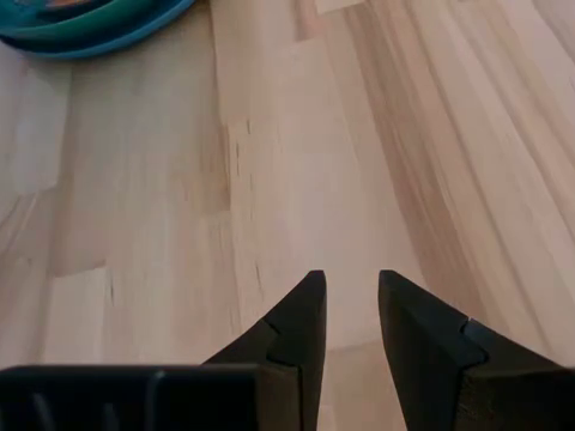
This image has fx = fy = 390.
real distance the surface at (85, 353) to the surface at (288, 303): 8.6 inches
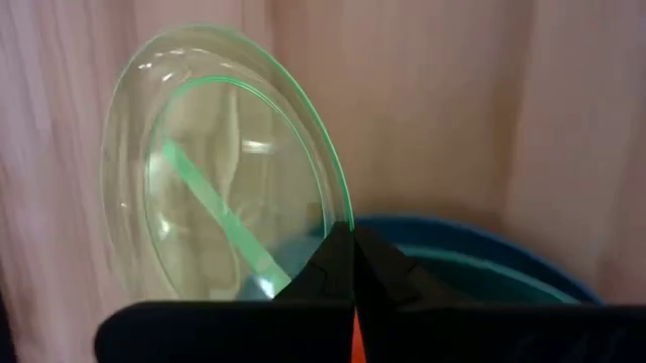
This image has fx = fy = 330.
real distance the surface at (469, 31) to the surface at (10, 208): 17.4 inches
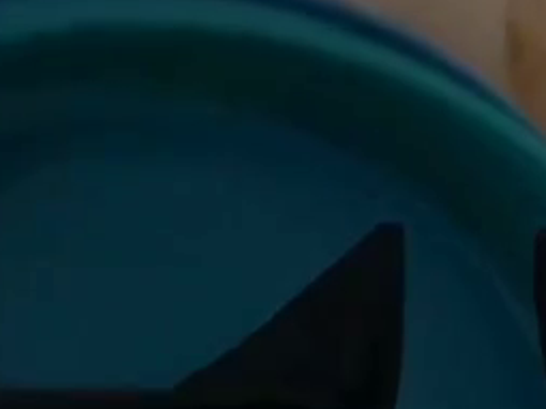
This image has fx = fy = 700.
real distance the surface at (317, 258) to the surface at (285, 189): 0.8 inches
